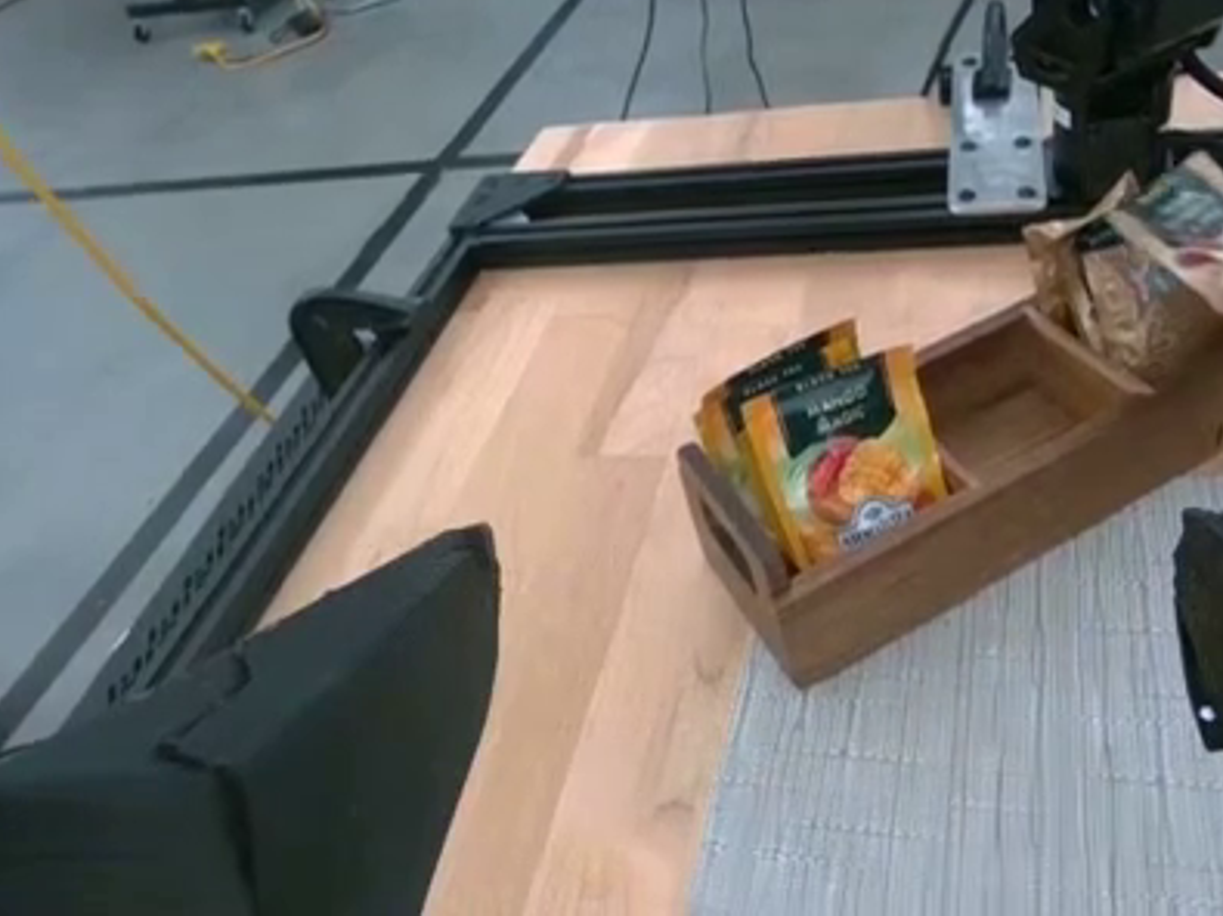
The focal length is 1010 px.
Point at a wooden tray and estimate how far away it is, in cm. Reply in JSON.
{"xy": [840, 608], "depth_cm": 33.1}
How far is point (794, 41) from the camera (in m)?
2.922
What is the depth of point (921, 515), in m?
0.335
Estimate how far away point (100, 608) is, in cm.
164.9
